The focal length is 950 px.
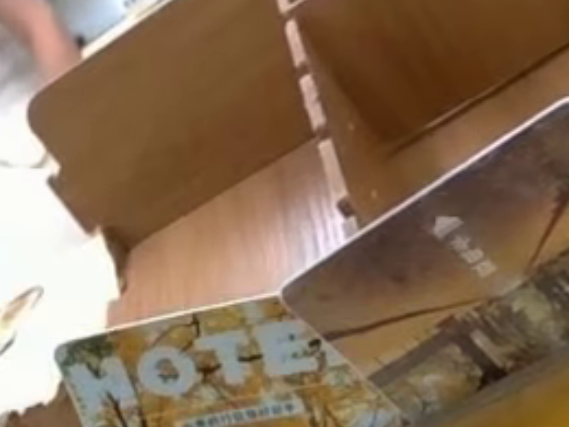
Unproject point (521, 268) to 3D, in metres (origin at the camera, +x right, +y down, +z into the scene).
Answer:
(0.037, 0.008, 0.149)

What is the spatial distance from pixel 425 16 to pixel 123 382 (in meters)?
0.141

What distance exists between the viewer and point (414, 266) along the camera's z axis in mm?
147

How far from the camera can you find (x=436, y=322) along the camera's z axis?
15.5 centimetres

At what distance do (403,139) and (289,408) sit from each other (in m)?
0.124

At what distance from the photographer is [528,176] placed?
0.138 metres

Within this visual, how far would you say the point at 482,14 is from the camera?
0.260 metres

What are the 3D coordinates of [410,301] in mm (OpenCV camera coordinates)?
(20, 13, 152)

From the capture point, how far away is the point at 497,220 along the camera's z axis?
5.62 inches

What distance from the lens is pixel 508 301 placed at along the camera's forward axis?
0.501 ft

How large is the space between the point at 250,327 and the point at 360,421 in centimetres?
2.7

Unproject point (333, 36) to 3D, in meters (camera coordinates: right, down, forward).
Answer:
(0.014, -0.051, 0.265)

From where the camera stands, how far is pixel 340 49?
267 millimetres

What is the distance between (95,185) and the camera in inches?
12.90

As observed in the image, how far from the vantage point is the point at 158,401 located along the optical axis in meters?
0.174
